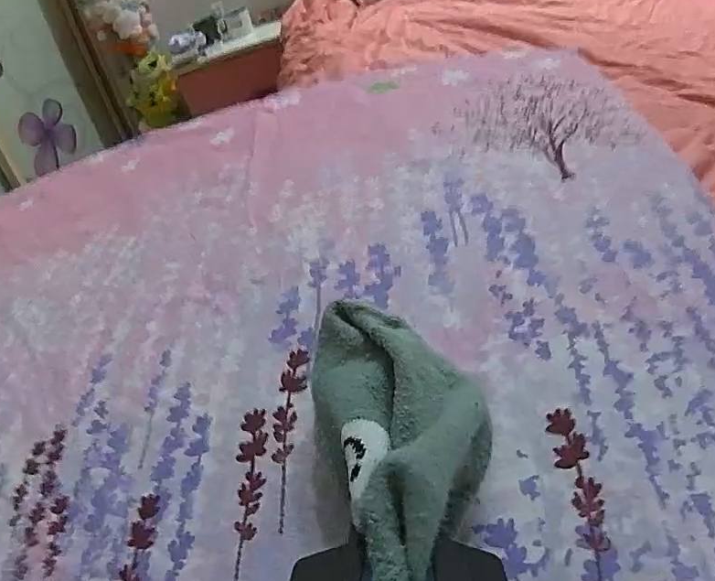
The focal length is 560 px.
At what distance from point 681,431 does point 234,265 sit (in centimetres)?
18.8

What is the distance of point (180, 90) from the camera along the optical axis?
6.183 ft

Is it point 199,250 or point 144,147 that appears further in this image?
point 144,147

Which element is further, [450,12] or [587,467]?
[450,12]

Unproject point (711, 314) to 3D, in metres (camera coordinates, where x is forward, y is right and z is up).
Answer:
(0.162, 0.118, -0.005)

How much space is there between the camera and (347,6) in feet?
5.381

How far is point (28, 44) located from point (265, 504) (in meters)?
2.056

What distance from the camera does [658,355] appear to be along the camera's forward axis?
6.14 inches

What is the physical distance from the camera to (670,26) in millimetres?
1153

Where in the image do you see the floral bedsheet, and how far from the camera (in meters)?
(124, 320), 0.237 meters

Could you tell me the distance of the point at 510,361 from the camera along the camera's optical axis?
169mm

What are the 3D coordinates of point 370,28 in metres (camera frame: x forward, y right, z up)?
(1.432, 0.025, 0.720)

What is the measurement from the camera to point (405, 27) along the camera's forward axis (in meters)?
1.425

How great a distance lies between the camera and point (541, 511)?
0.130 metres

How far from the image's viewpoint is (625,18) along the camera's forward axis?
123.7 centimetres

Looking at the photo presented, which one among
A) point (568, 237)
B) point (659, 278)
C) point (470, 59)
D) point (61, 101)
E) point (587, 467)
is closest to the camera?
point (587, 467)

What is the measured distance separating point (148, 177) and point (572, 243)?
0.894 feet

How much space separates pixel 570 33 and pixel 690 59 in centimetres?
30.1
